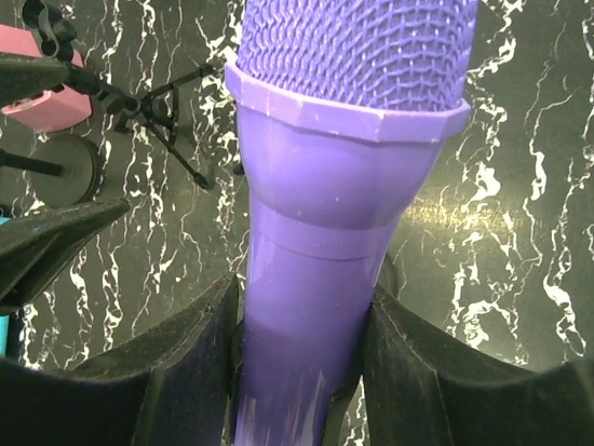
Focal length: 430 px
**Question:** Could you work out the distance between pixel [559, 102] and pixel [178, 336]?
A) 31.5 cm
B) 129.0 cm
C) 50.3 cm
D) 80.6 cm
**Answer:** C) 50.3 cm

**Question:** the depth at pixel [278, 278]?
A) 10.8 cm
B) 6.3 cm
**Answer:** A) 10.8 cm

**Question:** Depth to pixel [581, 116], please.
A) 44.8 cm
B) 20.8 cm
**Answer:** A) 44.8 cm

